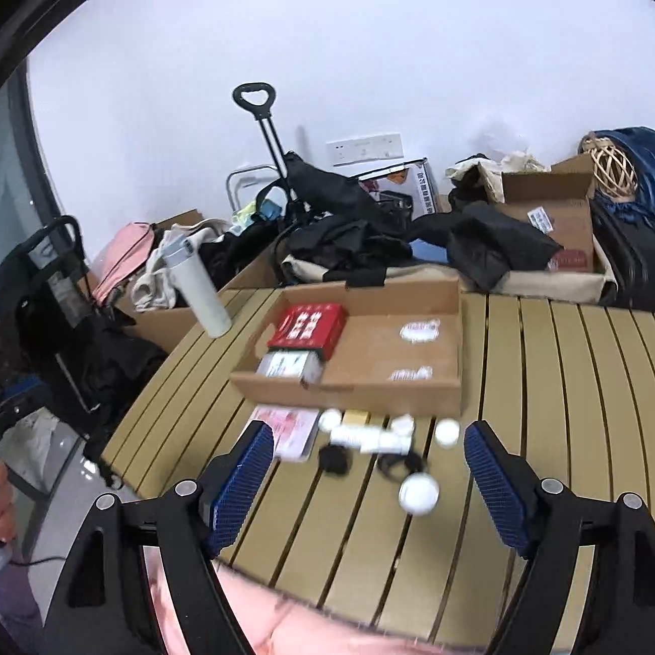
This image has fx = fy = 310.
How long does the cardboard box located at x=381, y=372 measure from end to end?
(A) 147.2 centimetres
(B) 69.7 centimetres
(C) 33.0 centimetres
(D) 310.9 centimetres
C
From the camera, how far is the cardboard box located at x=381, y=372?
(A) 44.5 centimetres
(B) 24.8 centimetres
A
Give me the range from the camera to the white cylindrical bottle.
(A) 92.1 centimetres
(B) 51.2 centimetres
B
